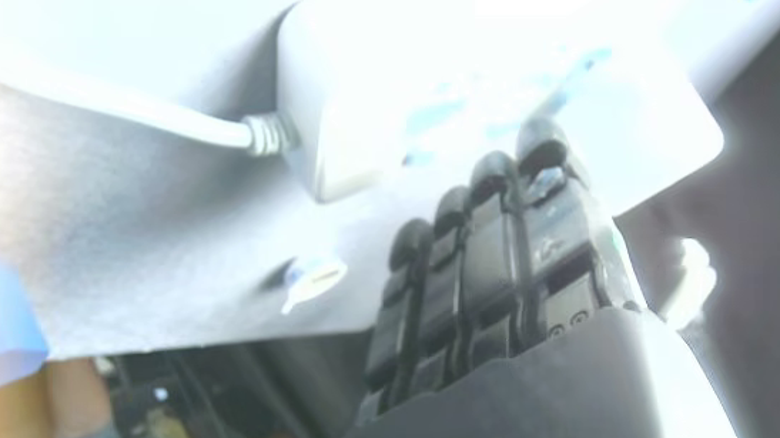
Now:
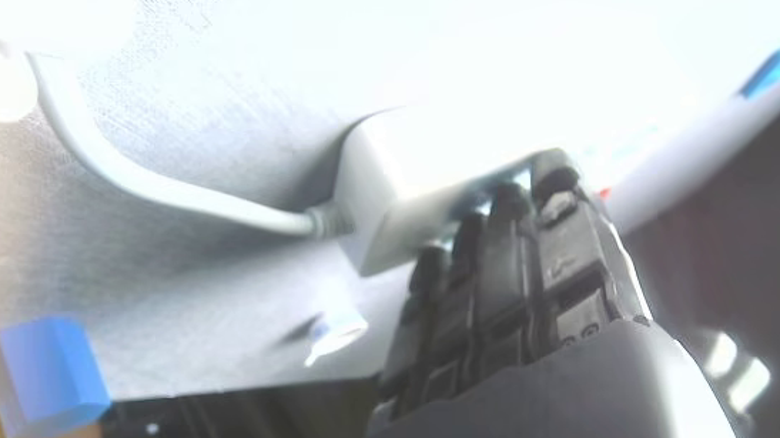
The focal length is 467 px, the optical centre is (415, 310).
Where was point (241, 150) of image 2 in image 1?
[145, 39]
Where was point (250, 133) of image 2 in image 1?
[151, 15]
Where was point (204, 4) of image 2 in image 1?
out of view
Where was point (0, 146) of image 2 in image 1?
out of view
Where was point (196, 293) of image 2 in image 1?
[139, 230]
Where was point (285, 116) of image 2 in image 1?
out of view
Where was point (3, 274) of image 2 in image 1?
out of view
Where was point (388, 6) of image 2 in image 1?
out of view
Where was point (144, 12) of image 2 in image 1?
out of view
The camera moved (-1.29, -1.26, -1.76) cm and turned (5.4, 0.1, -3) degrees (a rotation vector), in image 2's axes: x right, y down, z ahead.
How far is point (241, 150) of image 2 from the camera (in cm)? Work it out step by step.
Same point in image 1: (145, 39)
Lens distortion: small
Without the rotation = (145, 39) rotated by (-5.4, -0.1, 3) degrees = (170, 82)
Disparity in x = 170 - 241 = -71 px
Pixels from centre = 170 - 415 = -245 px
Depth = (focal length * move right - pixels from centre * move ahead) / disparity = (467 * (-1.29) - (-245) * (-1.76)) / (-71) = (-602.43 - 431.2) / (-71) = -1033.63 / (-71) = 14.6 cm
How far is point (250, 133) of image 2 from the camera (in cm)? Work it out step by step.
Same point in image 1: (151, 15)
Lens distortion: small
Without the rotation = (151, 15) rotated by (-5.4, -0.1, 3) degrees = (178, 61)
Disparity in x = 178 - 250 = -72 px
Pixels from centre = 178 - 415 = -237 px
Depth = (focal length * move right - pixels from centre * move ahead) / disparity = (467 * (-1.29) - (-237) * (-1.76)) / (-72) = (-602.43 - 417.12) / (-72) = -1019.55 / (-72) = 14.2 cm
